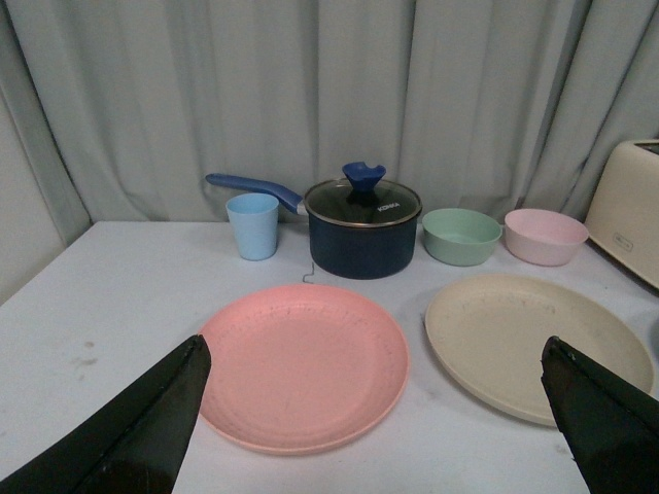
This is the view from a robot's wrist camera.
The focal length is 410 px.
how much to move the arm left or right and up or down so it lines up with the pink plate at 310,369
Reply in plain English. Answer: 2.8 centimeters to the left and 25.3 centimeters down to line up with the pink plate at 310,369.
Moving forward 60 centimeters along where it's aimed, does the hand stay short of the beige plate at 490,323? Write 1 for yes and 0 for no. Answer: 0
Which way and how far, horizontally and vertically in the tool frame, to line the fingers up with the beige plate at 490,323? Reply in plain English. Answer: The in-plane displacement from the gripper axis to the beige plate at 490,323 amounts to 18.5 centimeters to the right and 25.0 centimeters down.
